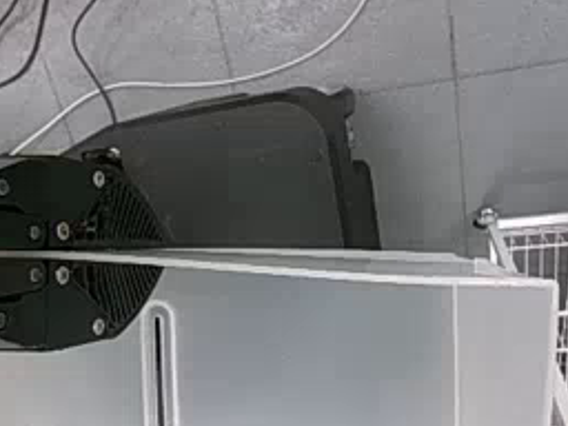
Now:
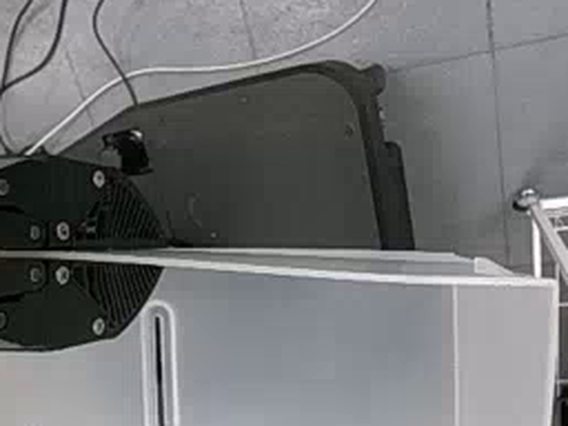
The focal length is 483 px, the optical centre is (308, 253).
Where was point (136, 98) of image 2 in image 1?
[114, 111]
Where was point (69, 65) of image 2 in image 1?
[47, 76]
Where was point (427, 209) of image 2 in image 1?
[393, 225]
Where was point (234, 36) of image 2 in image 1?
[211, 55]
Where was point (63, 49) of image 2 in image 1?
[41, 60]
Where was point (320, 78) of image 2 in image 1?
[291, 107]
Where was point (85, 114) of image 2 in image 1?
[62, 124]
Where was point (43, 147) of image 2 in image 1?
[21, 153]
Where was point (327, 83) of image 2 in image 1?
[297, 111]
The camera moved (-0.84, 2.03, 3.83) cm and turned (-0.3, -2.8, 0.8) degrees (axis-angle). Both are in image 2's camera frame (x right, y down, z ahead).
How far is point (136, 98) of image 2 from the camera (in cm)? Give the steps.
Same point in image 1: (114, 111)
Lens distortion: small
Corrected for the turn = (114, 111) rotated by (0.3, 2.8, -0.8) degrees = (139, 113)
Parallax in y = 113 - 98 = 15 px
Pixels from centre = 113 - 253 = -140 px
Depth = (focal length × move down - pixels from centre × move ahead) / parallax = (483 × 2.03 - (-140) × 3.83) / 15 = (980.49 - (-536.2)) / 15 = 1516.69 / 15 = 101.1 cm
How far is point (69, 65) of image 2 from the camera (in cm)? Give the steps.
Same point in image 1: (47, 76)
Lens distortion: small
Corrected for the turn = (47, 76) rotated by (0.3, 2.8, -0.8) degrees = (74, 81)
Parallax in y = 81 - 65 = 16 px
Pixels from centre = 81 - 253 = -172 px
Depth = (focal length × move down - pixels from centre × move ahead) / parallax = (483 × 2.03 - (-172) × 3.83) / 16 = (980.49 - (-658.76)) / 16 = 1639.25 / 16 = 102.5 cm
